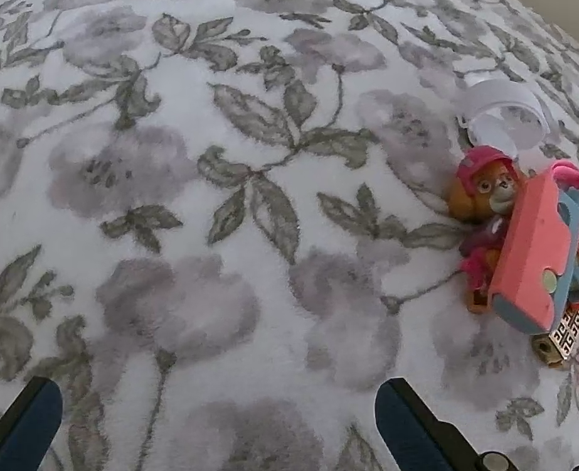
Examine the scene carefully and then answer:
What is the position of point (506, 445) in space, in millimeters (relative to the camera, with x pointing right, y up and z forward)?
(115, -98, 151)

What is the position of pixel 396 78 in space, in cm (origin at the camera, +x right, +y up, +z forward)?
(7.6, 10.6, 24.1)

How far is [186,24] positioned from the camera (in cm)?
23.4

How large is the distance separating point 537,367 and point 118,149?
0.827 feet

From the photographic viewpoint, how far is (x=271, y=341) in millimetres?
153

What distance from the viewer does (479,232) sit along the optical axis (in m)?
0.176

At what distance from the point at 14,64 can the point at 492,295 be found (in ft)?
1.038

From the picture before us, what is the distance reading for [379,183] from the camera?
0.198m

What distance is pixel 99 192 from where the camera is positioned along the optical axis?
0.168 m

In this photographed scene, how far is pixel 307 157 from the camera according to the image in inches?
7.73

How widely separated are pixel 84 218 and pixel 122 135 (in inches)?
2.04

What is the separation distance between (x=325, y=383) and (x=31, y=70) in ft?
0.851

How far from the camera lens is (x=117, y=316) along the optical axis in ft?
0.477

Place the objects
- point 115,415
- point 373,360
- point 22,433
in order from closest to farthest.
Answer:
point 22,433
point 115,415
point 373,360

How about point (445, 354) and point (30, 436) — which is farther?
point (445, 354)

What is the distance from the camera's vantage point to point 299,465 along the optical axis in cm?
13.3

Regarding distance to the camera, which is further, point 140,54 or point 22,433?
point 140,54

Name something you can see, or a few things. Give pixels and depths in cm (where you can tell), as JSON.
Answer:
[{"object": "toy pup", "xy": [483, 193], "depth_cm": 18.1}, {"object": "clear round lid", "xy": [504, 117]}, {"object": "blocks", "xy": [538, 250], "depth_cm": 14.6}]
